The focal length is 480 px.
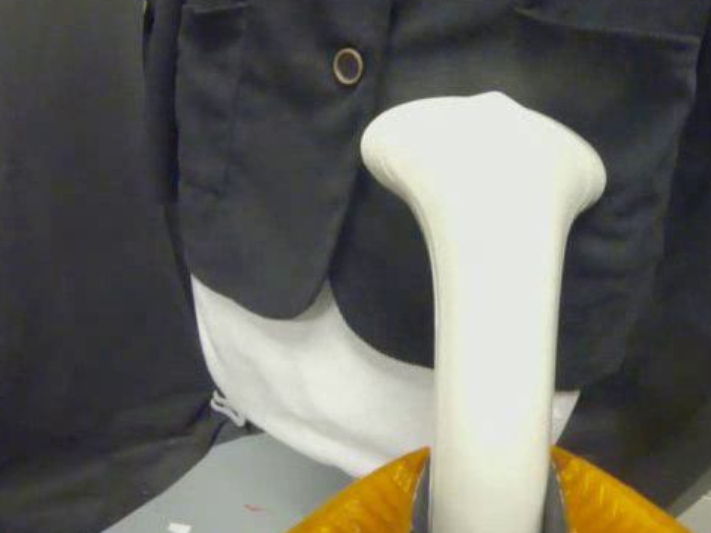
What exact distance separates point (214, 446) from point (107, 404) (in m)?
0.381

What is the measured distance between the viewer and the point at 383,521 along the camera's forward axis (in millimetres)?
100

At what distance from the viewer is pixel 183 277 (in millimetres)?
1147

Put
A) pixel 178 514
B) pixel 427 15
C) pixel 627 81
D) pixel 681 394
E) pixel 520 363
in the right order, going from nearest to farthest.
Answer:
1. pixel 520 363
2. pixel 627 81
3. pixel 427 15
4. pixel 681 394
5. pixel 178 514

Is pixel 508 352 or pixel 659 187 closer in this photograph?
pixel 508 352

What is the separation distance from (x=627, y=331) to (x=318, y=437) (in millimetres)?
270

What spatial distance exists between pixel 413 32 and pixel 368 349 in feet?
0.722

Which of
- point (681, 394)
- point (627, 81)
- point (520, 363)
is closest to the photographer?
point (520, 363)

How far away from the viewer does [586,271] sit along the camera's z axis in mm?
222

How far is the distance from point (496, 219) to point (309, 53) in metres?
0.191

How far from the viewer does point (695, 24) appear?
0.158m

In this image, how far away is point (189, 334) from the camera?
1.233 meters

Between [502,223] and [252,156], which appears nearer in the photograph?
[502,223]

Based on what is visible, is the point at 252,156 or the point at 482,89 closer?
the point at 482,89

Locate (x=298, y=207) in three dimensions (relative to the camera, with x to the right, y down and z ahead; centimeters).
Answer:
(-3.6, -4.1, 29.4)

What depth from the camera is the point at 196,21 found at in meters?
0.293

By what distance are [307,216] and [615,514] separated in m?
0.245

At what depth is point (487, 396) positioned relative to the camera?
0.118 meters

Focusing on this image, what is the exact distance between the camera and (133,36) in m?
0.769

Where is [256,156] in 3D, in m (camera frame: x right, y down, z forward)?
(-0.067, -0.079, 0.301)

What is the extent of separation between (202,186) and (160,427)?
121.9 cm

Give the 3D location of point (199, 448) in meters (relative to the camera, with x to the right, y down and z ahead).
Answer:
(-0.506, 0.607, 1.304)

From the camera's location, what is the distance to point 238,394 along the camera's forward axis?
0.437m
